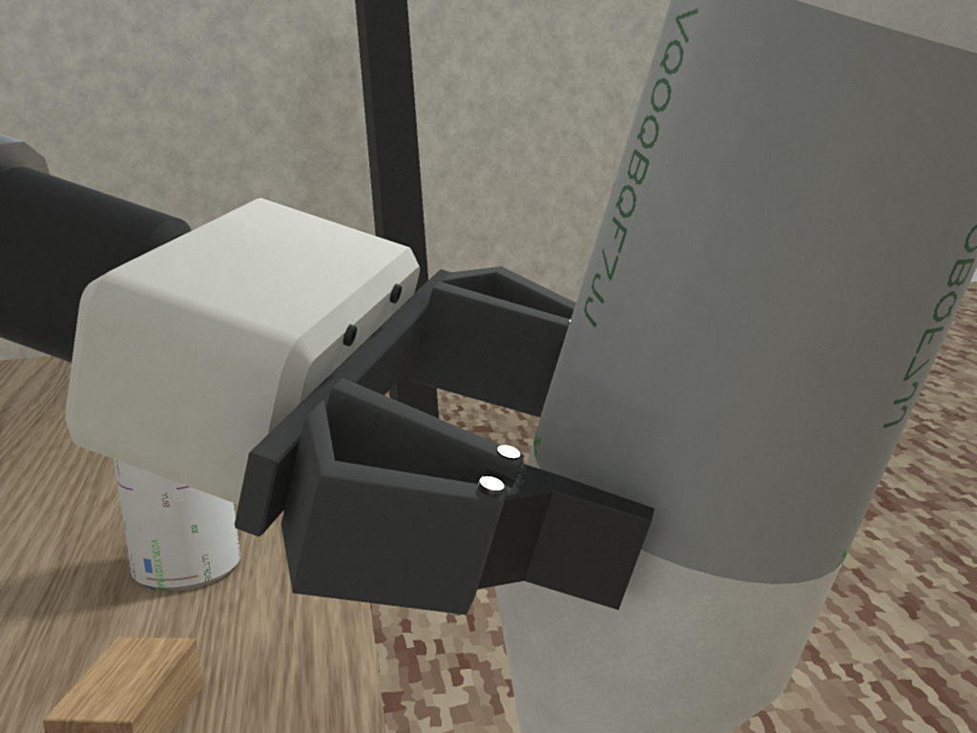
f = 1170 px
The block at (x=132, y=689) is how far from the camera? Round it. about 71 cm
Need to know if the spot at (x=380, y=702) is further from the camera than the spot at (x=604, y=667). yes
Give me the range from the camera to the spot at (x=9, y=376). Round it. about 161 cm
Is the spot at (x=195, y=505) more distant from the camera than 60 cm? yes
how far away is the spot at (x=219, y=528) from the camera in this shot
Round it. about 92 cm
